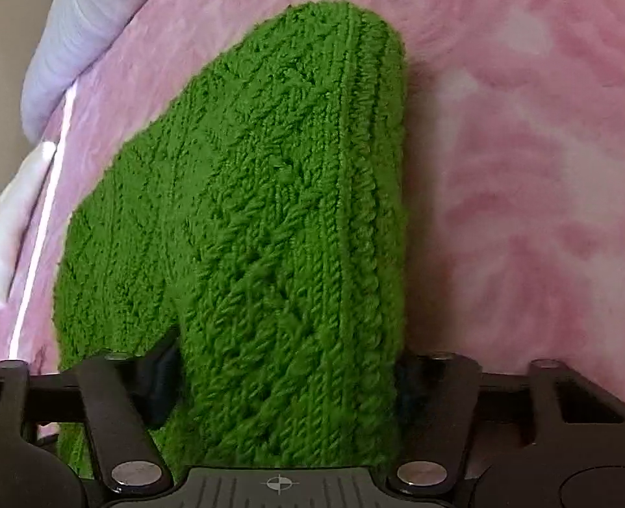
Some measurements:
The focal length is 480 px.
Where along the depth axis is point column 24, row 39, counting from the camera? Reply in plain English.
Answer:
I'd estimate 1.753 m.
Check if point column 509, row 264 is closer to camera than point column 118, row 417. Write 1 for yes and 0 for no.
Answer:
0
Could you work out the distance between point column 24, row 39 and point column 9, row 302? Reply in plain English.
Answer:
Close to 1.725 m.
